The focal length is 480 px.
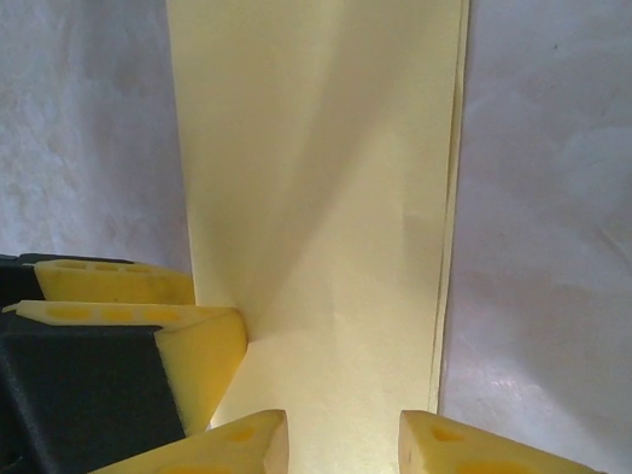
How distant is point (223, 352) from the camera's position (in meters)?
0.145

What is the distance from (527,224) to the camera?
9.0cm

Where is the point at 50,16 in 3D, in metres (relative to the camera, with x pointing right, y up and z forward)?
(-0.142, 0.118, 0.265)

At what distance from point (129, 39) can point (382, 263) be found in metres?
0.151

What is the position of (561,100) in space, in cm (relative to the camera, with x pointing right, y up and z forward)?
(4.3, 2.4, 8.1)

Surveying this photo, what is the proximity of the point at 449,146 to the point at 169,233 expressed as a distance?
0.144m

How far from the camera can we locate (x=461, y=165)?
0.098 metres

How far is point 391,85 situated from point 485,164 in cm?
2.9

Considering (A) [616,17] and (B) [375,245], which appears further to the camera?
(B) [375,245]

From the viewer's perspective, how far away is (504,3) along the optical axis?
86 millimetres

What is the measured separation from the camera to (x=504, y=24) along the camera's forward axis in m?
0.086

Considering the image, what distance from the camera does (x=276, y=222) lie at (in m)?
0.150

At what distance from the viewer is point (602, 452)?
0.285 feet

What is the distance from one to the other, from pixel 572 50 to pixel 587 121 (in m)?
0.012

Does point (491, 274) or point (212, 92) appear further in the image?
point (212, 92)

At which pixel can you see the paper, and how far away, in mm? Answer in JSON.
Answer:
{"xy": [341, 202], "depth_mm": 127}

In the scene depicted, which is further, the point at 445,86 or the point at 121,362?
the point at 121,362

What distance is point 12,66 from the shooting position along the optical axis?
1.120 feet
